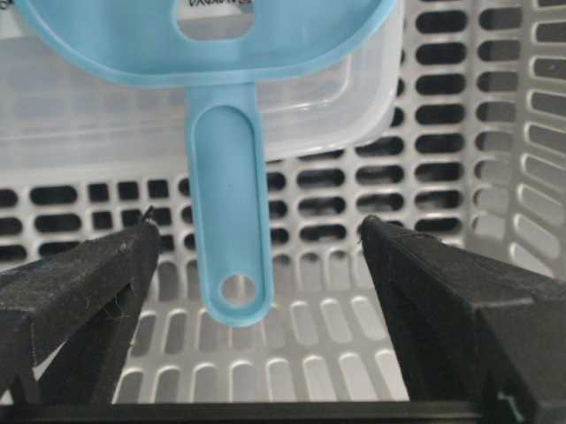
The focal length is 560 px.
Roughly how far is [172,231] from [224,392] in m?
0.086

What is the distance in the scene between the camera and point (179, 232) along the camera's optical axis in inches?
10.87

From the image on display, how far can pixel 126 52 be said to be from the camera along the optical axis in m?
0.174

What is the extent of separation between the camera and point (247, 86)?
0.575ft

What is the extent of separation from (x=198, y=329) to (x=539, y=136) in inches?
6.75

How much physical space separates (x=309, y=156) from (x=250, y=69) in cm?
10.2

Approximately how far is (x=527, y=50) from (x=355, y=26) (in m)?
0.108

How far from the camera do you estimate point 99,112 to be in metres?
0.184

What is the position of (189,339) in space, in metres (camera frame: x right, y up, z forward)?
(-0.037, -0.059, 0.251)

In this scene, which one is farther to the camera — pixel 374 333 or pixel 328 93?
pixel 374 333

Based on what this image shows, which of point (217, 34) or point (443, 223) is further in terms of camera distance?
point (443, 223)

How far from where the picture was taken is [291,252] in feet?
0.924

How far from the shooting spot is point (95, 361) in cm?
13.0

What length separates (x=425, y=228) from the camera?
0.284m

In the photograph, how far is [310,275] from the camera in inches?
11.11

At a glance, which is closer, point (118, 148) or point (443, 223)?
point (118, 148)

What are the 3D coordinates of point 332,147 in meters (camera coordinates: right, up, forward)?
(0.020, 0.020, 0.190)

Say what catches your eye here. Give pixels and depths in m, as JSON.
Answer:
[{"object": "slotted basket wall", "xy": [531, 133], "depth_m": 0.243}, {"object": "translucent plastic box", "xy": [88, 115], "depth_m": 0.185}, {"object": "handle", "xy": [226, 177], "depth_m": 0.184}]
